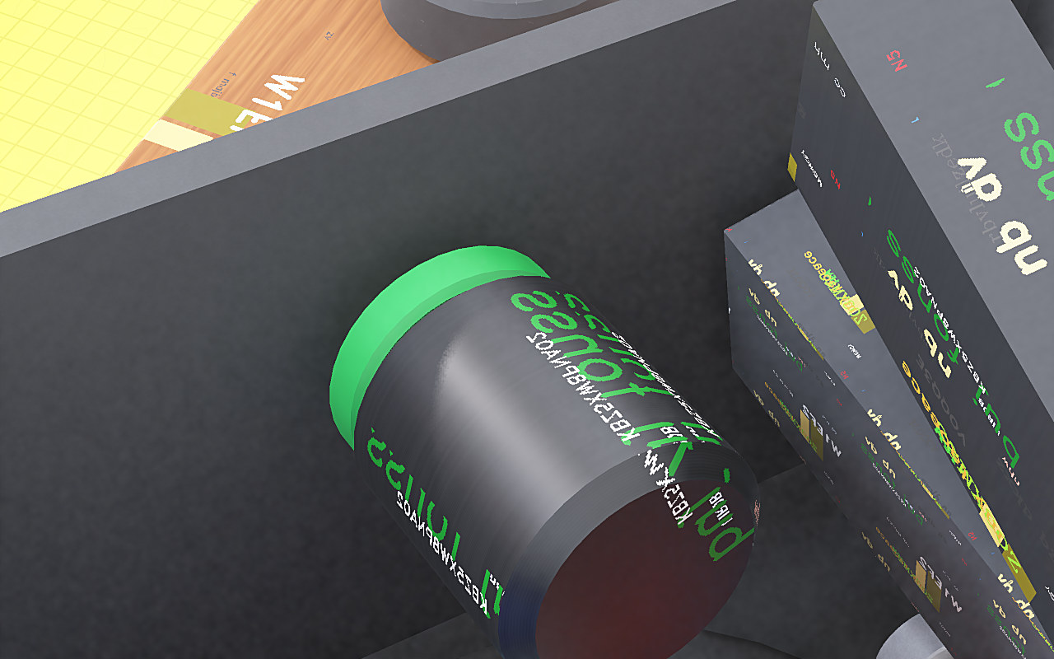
greater camera distance (the point at 821,460, the jar at pixel 542,461) - the point at 821,460
the point at 670,281 to the jar at pixel 542,461 straight line - 15.7 cm
the point at 664,296 vs the point at 450,583 depth delta - 12.7 cm
closer to camera (the point at 62,483 vs the point at 883,635) - the point at 62,483
the point at 621,128 range from camera - 59.4 cm
measured depth of the point at 670,281 - 65.2 cm
real distance the point at 62,483 to the point at 621,128 - 16.8 cm
